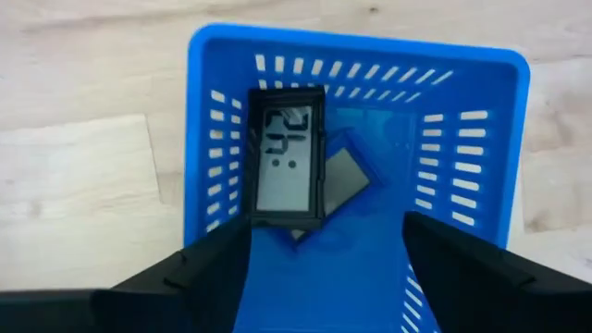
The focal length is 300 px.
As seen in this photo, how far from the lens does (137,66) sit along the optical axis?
143 millimetres

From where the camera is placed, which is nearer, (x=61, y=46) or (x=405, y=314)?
(x=61, y=46)

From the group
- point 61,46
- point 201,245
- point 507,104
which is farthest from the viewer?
point 61,46

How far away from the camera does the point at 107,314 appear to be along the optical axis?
38 mm

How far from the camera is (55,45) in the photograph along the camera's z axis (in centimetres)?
13.9

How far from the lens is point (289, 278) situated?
0.16 metres

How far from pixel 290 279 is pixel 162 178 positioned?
0.278 ft

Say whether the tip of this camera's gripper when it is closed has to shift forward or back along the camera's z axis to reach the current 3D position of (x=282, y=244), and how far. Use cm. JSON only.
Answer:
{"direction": "forward", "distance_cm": 4.7}

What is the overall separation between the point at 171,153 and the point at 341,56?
0.323ft

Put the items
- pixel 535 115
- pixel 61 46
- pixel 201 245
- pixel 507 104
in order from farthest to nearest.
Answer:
pixel 535 115
pixel 61 46
pixel 507 104
pixel 201 245

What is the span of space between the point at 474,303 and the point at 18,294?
0.08m

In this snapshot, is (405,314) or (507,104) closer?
(507,104)

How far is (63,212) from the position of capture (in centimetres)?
14.9

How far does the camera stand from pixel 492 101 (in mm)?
107

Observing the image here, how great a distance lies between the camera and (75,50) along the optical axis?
140 millimetres

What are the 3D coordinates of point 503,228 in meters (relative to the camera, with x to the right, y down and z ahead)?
(0.074, 0.021, 0.107)

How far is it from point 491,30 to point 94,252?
0.23 meters

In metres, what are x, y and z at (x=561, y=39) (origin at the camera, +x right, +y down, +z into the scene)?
(0.137, -0.068, 0.155)

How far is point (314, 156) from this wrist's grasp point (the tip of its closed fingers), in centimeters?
2.7

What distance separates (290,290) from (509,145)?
0.396 ft

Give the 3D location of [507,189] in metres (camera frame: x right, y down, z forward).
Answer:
(0.074, 0.007, 0.104)

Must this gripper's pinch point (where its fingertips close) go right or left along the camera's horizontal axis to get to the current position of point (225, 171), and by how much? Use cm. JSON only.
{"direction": "left", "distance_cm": 3.7}

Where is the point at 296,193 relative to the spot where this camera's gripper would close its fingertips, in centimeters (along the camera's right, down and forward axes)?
(-1.1, -0.9, 1.4)

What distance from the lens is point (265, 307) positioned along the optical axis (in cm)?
15.9

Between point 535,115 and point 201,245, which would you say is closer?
point 201,245

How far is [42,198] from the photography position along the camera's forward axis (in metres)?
0.15

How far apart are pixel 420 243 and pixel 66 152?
16.4 cm
